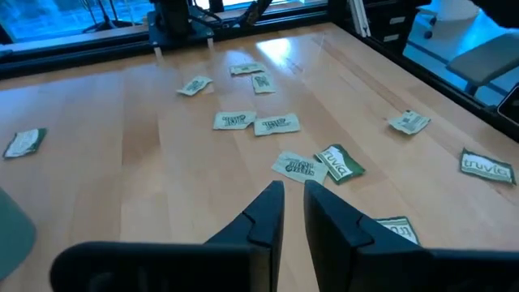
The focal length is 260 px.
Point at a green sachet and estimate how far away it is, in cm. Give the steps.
Pixel: (345, 169)
Edge pixels: (327, 148), (350, 177)
Span in pixels = √((350 − 327)² + (177 − 148)²) = 37 px
Actual span ≈ 4.6 cm
Distance from the camera = focal length × actual span / span in pixels = 260 × 4.6 / 37 = 32.3 cm
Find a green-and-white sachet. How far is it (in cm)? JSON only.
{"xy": [478, 165], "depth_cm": 29.8}
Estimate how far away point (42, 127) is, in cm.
37.3
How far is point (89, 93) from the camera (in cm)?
43.3
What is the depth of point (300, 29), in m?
0.602
